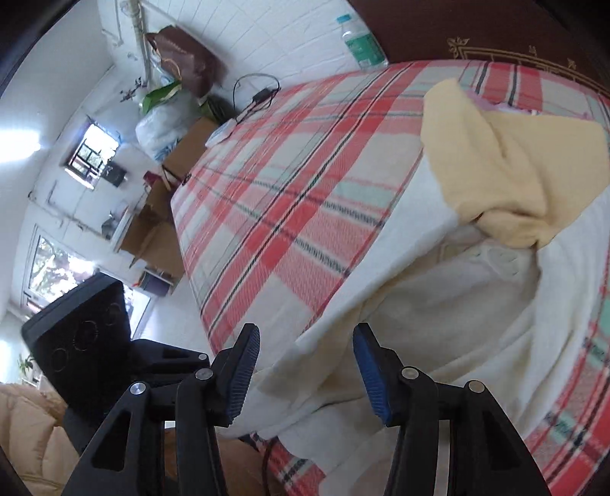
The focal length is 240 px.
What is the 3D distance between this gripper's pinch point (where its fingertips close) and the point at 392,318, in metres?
0.052

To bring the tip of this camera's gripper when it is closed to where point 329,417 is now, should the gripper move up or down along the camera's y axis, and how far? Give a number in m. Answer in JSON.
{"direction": "down", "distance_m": 0.054}

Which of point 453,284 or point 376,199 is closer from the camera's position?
point 453,284

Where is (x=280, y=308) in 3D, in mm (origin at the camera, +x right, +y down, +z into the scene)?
(-24, 37, 214)

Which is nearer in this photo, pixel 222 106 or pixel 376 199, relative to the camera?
pixel 376 199

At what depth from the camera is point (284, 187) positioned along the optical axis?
12.24 inches

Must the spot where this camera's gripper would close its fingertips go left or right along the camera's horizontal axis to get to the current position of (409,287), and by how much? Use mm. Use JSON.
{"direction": "right", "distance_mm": 60}

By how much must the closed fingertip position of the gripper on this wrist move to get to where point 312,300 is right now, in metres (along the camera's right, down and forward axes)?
(0.004, -0.009, 0.066)

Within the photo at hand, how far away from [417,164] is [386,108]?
0.461ft

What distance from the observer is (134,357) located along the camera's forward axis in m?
0.141

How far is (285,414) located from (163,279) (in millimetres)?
2438

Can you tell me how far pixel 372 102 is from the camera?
0.915 ft

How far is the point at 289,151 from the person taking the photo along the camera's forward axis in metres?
0.356

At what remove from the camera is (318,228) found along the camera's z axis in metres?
0.229

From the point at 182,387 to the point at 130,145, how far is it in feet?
7.908

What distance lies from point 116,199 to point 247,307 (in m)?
2.355

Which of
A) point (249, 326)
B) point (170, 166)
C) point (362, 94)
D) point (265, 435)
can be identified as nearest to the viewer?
point (249, 326)

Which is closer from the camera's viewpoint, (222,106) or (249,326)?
(249,326)

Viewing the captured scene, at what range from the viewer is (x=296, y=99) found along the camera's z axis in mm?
495

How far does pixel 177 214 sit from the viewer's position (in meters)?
0.676

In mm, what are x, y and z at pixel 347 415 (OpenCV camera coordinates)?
(25, 87, 119)

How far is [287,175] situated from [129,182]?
221.9cm

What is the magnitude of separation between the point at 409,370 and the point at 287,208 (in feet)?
0.797

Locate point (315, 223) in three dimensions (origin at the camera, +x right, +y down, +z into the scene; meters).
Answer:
(0.010, -0.046, 0.236)

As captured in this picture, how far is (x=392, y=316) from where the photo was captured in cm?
13.4

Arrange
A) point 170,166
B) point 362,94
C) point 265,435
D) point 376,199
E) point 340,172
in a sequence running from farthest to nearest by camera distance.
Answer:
point 170,166 → point 362,94 → point 340,172 → point 376,199 → point 265,435

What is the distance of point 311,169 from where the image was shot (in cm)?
29.2
